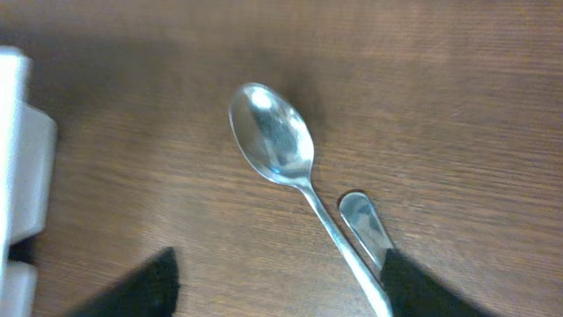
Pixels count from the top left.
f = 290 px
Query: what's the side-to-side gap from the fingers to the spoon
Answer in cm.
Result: 0.4 centimeters to the left
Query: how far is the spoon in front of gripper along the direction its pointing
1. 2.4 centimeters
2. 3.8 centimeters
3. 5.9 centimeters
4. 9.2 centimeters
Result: 4
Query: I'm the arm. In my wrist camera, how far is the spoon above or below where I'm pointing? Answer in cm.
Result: 1.0 centimeters up
